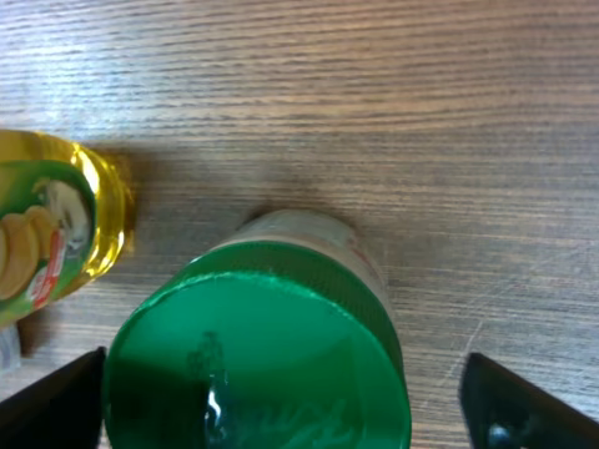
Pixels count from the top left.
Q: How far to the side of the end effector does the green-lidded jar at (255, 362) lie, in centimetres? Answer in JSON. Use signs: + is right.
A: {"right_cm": -0.6}
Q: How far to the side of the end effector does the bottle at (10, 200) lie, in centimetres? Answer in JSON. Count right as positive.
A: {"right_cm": -7.8}
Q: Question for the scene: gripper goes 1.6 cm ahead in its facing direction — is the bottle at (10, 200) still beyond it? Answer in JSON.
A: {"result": true}
